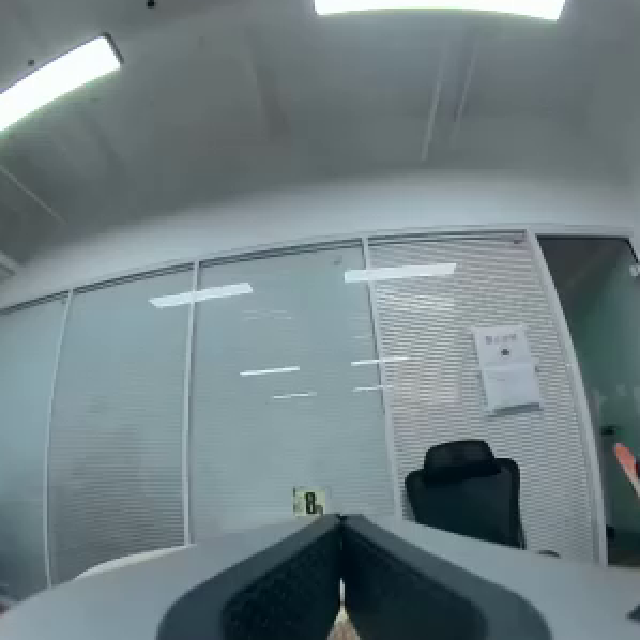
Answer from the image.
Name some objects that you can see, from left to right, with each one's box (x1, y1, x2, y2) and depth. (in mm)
- black office chair: [405, 439, 524, 548], 1352 mm
- white paper notice: [473, 325, 542, 411], 1639 mm

